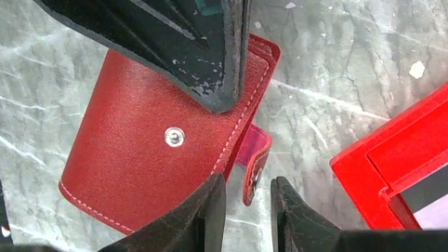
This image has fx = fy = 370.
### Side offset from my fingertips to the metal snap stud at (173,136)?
Left 3.6 centimeters

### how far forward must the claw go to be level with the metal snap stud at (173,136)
About 2.2 centimeters

